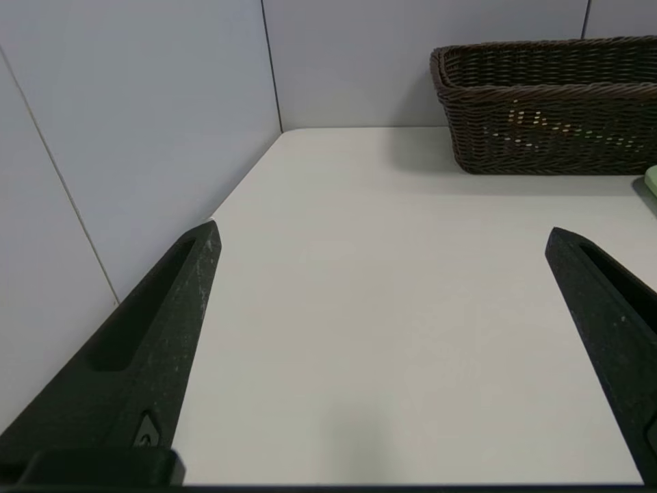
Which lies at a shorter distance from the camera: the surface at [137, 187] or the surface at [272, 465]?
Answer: the surface at [272, 465]
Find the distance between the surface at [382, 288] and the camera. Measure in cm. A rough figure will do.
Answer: 33cm
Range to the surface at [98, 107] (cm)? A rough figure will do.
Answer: 31cm
